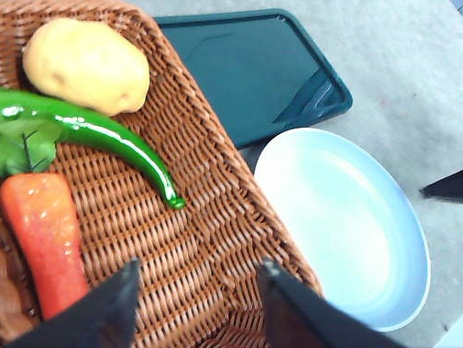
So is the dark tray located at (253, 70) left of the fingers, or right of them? right
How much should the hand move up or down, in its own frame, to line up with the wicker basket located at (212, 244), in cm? down by 8
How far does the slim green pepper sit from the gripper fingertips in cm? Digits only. 20
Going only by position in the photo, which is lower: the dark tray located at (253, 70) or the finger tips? the finger tips
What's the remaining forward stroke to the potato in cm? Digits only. 18
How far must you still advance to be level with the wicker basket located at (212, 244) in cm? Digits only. 17
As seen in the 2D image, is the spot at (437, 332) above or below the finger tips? below
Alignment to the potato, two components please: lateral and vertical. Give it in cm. left by 8, up by 5
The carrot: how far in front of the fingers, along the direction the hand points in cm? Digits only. 10
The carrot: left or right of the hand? left
